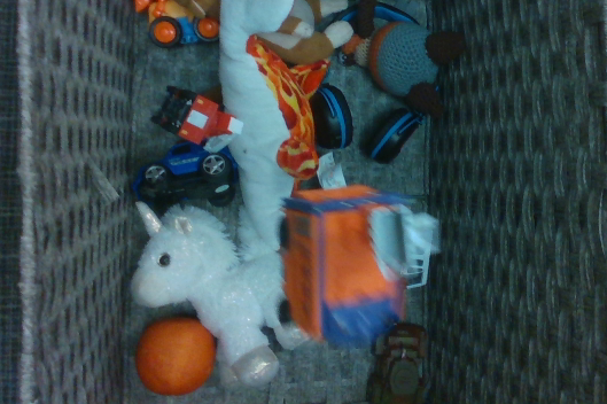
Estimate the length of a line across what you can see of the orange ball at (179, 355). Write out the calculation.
Actual size ≈ 7.6 cm
Endpoints: (135, 355), (215, 355)
Size in pixels = 215 - 135 = 80 px
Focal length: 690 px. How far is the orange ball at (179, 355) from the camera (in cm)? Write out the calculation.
Depth = focal length × actual size / size in pixels = 690 × 7.6 / 80 = 65.5 cm
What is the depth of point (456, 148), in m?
0.717
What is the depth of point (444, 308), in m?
0.753
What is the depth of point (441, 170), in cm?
75.9
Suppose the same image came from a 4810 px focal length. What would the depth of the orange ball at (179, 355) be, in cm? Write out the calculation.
Depth = focal length × actual size / size in pixels = 4810 × 7.6 / 80 = 456.9 cm
